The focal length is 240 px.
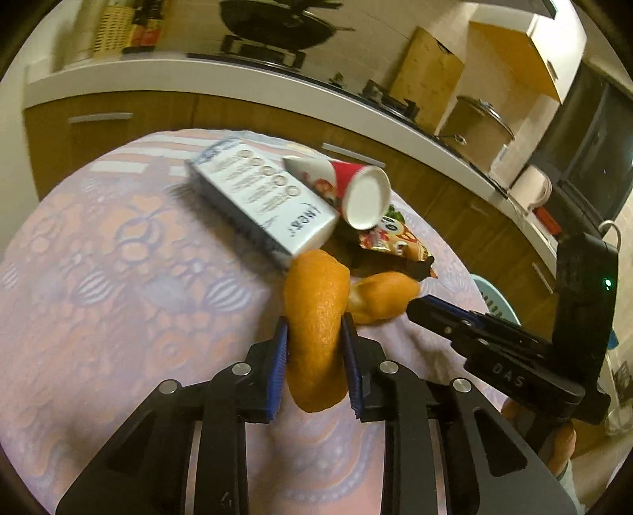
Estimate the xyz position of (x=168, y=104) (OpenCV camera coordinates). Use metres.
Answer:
(-0.227, -0.241, 0.264)

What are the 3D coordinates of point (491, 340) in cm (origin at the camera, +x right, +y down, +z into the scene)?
(10.4, 4.6, 11.2)

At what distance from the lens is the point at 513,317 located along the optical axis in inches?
17.22

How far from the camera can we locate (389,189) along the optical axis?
194 mm

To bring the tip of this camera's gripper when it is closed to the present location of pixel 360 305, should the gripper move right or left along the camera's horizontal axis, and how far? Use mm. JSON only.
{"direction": "right", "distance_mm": 30}

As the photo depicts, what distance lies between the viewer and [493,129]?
1.908ft

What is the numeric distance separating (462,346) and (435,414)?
0.074 metres

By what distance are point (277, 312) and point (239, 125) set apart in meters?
0.321

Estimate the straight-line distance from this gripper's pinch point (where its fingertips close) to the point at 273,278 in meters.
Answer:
0.063

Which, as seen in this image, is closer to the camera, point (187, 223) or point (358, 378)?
point (358, 378)

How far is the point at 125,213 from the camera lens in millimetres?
154

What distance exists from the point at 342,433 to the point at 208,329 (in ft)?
0.344

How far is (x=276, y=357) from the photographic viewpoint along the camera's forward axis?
0.084 meters

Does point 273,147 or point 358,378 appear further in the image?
point 273,147

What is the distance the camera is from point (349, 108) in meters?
0.342

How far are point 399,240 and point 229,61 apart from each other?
0.393 meters

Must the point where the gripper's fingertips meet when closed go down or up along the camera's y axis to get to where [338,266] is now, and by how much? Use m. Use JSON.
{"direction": "up", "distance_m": 0.032}

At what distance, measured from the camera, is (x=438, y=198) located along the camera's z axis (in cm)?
57.3

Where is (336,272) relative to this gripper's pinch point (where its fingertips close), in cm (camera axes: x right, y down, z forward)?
(1.1, -2.9, 0.6)

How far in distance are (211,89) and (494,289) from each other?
0.693 m

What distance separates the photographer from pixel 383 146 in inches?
16.63

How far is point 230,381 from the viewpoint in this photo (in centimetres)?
6.9

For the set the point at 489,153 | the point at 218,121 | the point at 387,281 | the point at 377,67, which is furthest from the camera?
the point at 377,67

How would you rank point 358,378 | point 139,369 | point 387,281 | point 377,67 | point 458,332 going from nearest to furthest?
point 358,378
point 139,369
point 458,332
point 387,281
point 377,67

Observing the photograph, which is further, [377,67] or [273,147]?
[377,67]

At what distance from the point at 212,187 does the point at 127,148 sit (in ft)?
0.534

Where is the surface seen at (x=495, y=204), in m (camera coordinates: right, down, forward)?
(0.575, -0.186, 0.613)
